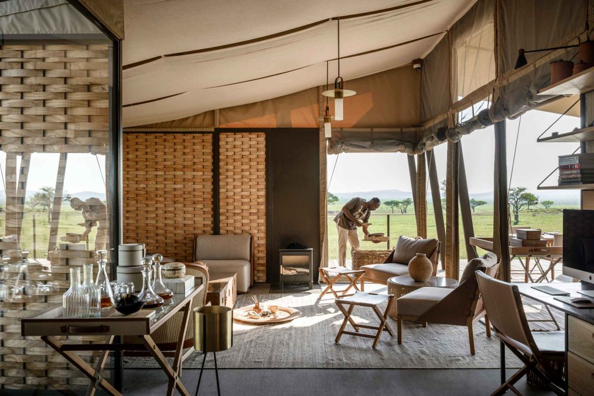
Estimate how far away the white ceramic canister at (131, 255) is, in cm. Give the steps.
Edge pixels: (117, 254), (145, 254)
Actual size ≈ 16.0 cm
Apparent size = 145 − 117 = 28 px
Focal length ≈ 450 px
Depth = focal length × actual size / apparent size = 450 × 16.0 / 28 = 257.1 cm
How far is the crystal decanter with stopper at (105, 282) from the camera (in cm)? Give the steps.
Edge pixels: (98, 250), (107, 308)
Actual size ≈ 31.0 cm
Apparent size = √((107 − 98)² + (308 − 250)²) = 59 px
Depth = focal length × actual size / apparent size = 450 × 31.0 / 59 = 236.4 cm
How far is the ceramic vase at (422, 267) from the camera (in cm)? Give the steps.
Edge pixels: (420, 253), (420, 282)
Actual size ≈ 34.3 cm
Apparent size = 282 − 253 = 29 px
Depth = focal length × actual size / apparent size = 450 × 34.3 / 29 = 532.2 cm
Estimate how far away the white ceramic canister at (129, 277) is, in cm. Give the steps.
Edge pixels: (136, 266), (136, 292)
Actual size ≈ 15.6 cm
Apparent size = 292 − 266 = 26 px
Depth = focal length × actual size / apparent size = 450 × 15.6 / 26 = 270.0 cm
